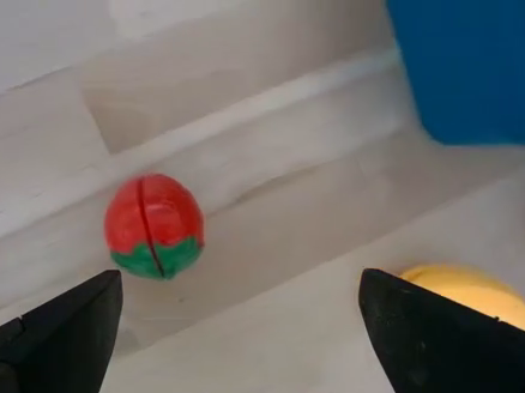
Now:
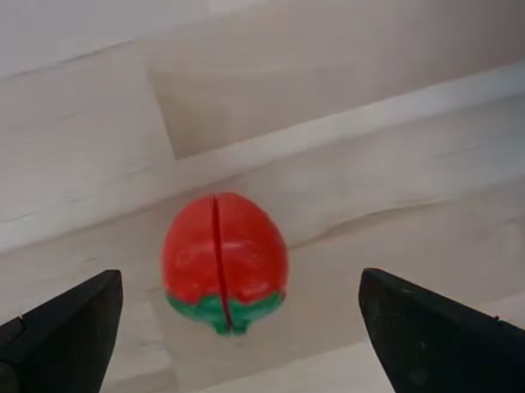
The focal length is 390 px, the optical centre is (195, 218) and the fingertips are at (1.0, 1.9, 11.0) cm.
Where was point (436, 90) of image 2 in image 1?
[307, 78]
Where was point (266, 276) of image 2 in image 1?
[183, 226]
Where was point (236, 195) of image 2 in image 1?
[159, 175]
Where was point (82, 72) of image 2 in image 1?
[29, 95]
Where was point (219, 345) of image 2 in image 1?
[164, 302]
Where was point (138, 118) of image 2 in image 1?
[78, 126]
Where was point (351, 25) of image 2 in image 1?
[234, 39]
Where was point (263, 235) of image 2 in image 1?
[179, 200]
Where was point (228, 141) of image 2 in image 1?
[151, 136]
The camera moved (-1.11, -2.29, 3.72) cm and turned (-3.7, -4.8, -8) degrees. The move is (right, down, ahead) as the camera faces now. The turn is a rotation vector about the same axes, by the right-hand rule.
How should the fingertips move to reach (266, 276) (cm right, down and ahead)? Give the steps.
Match in image 1: (183, 226)
Lens distortion: small
Corrected for the turn = (183, 226) rotated by (3.7, 4.8, 8) degrees = (216, 201)
Disparity in y = 201 - 276 = -75 px
Pixels from centre = 201 - 218 = -17 px
Depth = (focal length * move down - pixels from centre * move ahead) / disparity = (390 * (-2.29) - (-17) * 3.72) / (-75) = (-893.1 - (-63.24)) / (-75) = -829.86 / (-75) = 11.1 cm
Right of the camera = (x - centre x) * depth / focal length = (266 - 195) * 11.1 / 390 = 2.0 cm
Down from the camera = (y - centre y) * depth / focal length = (276 - 218) * 11.1 / 390 = 1.7 cm
From the fingertips = (right, down, depth) - fingertips = (2.0, 1.7, 11.1) - (1.0, 1.9, 11.0) = (1.0, -0.2, 0.1) cm
If I closed now, would that point be between the fingertips? yes
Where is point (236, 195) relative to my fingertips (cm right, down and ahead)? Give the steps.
Match in image 1: (159, 175)
Lens distortion: small
Corrected for the turn = (159, 175) rotated by (3.7, 4.8, 8) degrees = (200, 147)
Disparity in y = 147 - 195 = -48 px
Pixels from centre = 147 - 218 = -71 px
Depth = (focal length * move down - pixels from centre * move ahead) / disparity = (390 * (-2.29) - (-71) * 3.72) / (-48) = (-893.1 - (-264.12)) / (-48) = -628.98 / (-48) = 13.1 cm
Right of the camera = (x - centre x) * depth / focal length = (236 - 195) * 13.1 / 390 = 1.4 cm
Down from the camera = (y - centre y) * depth / focal length = (195 - 218) * 13.1 / 390 = -0.8 cm
From the fingertips = (right, down, depth) - fingertips = (1.4, -0.8, 13.1) - (1.0, 1.9, 11.0) = (0.4, -2.7, 2.1) cm
If I closed now, would that point be between the fingertips? no
